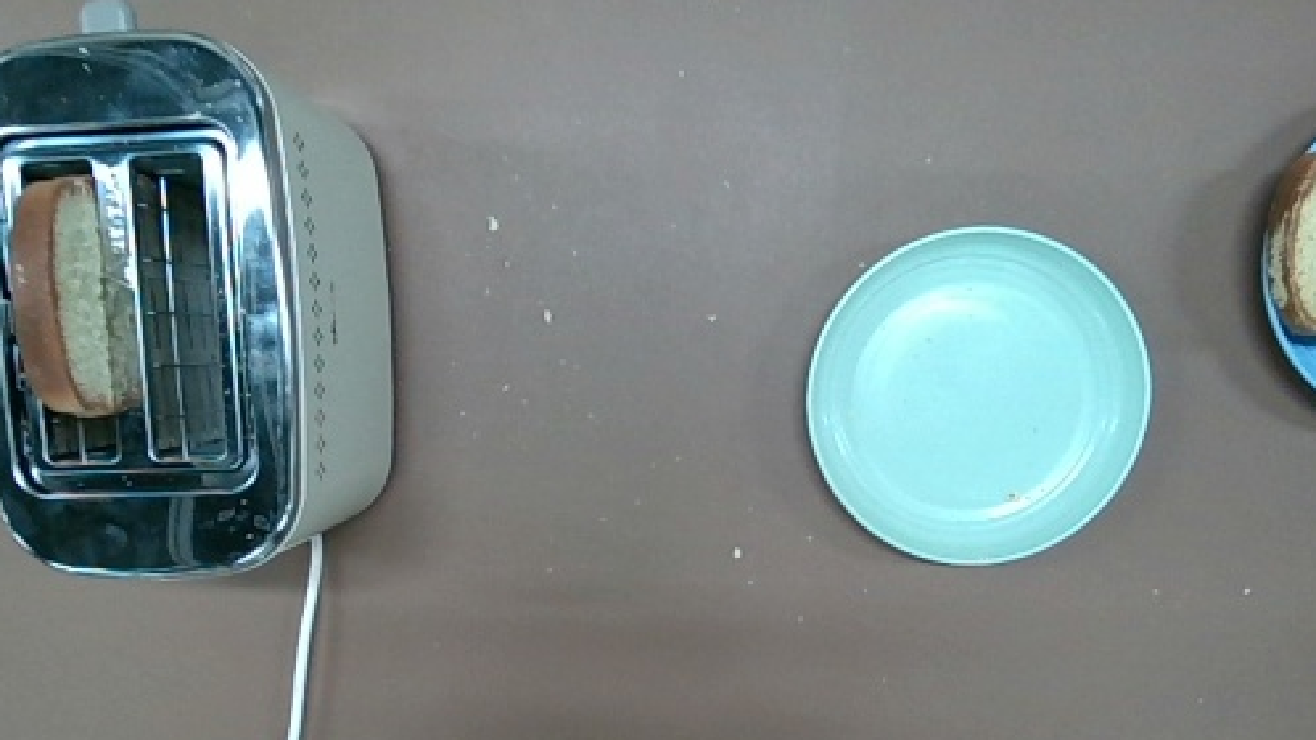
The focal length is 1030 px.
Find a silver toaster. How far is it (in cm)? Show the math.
Location: (236, 191)
Edge pixels: (155, 33), (203, 572)
Span in pixels = √((203 - 155)² + (572 - 33)²) = 541 px
Real span ≈ 24.2 cm
Distance from the camera = focal length × real span / span in pixels = 1030 × 24.2 / 541 = 46.1 cm
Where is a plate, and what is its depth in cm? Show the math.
Location: (976, 397)
Edge pixels: (807, 395), (1150, 395)
Span in pixels = 1150 - 807 = 343 px
Real span ≈ 19.8 cm
Distance from the camera = focal length × real span / span in pixels = 1030 × 19.8 / 343 = 59.5 cm
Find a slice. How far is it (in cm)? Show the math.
Location: (72, 297)
Edge pixels: (59, 178), (86, 417)
Span in pixels = √((86 - 59)² + (417 - 178)²) = 241 px
Real span ≈ 10.2 cm
Distance from the camera = focal length × real span / span in pixels = 1030 × 10.2 / 241 = 43.6 cm
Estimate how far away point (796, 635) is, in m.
0.64
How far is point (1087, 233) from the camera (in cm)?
60.3
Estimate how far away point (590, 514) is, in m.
0.64
